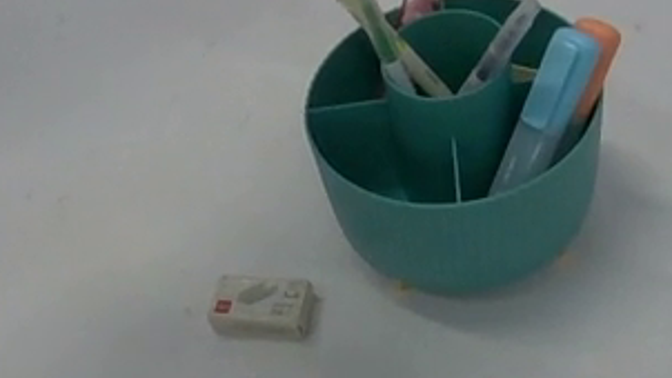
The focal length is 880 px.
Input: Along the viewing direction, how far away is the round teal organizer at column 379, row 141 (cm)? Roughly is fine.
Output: 46 cm
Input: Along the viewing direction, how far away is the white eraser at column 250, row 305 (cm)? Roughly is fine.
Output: 49 cm
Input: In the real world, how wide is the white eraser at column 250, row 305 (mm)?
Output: 32 mm
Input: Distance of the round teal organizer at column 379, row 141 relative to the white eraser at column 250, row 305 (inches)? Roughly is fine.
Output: 5 in
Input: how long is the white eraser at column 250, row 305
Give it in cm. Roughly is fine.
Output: 6 cm
